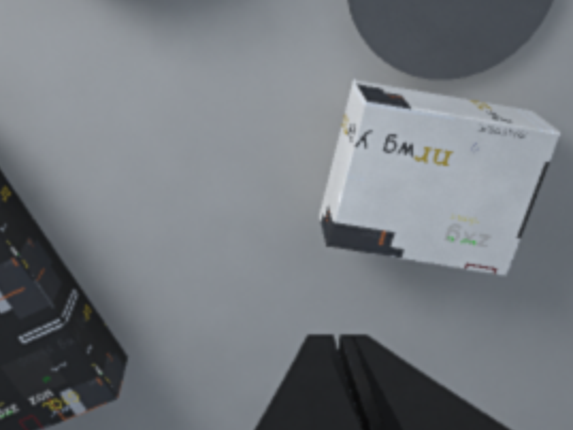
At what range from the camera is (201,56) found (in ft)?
0.945

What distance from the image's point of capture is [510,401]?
38.1cm

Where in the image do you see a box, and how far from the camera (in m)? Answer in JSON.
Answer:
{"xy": [435, 177], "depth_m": 0.287}

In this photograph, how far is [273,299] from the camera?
1.131 feet

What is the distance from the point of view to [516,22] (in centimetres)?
28.7

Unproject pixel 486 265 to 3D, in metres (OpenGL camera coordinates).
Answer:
(0.085, -0.021, -0.307)

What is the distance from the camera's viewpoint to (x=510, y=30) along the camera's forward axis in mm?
289

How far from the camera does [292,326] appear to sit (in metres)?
0.353

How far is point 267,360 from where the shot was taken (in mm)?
361

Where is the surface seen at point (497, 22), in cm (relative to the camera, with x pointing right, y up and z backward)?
(8.6, 8.0, -28.7)

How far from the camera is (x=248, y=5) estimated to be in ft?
0.918
